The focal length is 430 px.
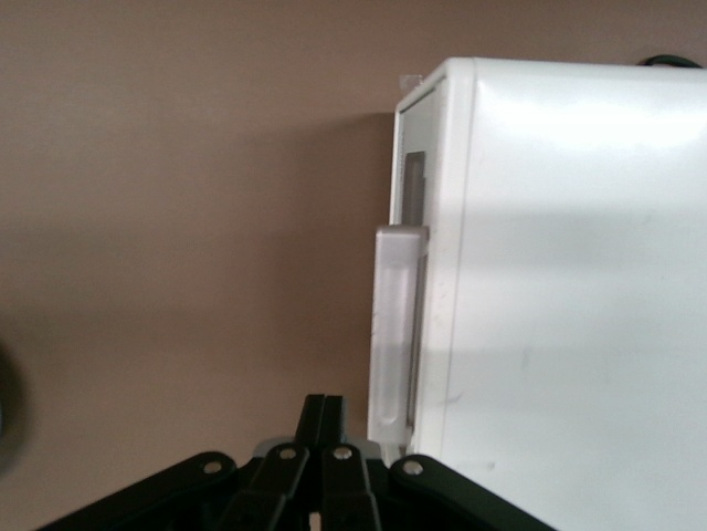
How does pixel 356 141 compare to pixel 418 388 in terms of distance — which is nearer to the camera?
pixel 418 388

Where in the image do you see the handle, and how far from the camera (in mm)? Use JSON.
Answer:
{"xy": [394, 333], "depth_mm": 239}

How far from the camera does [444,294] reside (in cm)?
21.9

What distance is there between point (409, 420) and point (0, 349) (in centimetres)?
42.3

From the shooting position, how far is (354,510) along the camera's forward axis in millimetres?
80

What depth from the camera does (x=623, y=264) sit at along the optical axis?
0.721 ft

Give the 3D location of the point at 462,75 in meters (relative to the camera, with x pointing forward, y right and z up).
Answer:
(0.194, 0.048, 0.087)

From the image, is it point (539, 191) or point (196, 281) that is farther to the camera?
point (196, 281)

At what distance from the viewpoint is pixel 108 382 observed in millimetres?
436

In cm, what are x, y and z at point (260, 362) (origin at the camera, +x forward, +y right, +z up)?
(44.3, -10.2, -10.0)

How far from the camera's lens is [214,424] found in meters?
0.456

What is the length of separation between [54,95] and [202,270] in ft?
0.648

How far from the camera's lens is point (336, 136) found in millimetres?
395

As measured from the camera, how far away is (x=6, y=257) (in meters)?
0.400

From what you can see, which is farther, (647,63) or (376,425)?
(647,63)

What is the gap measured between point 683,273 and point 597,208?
63mm

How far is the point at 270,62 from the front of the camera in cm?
37.7

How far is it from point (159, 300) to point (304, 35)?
11.18 inches
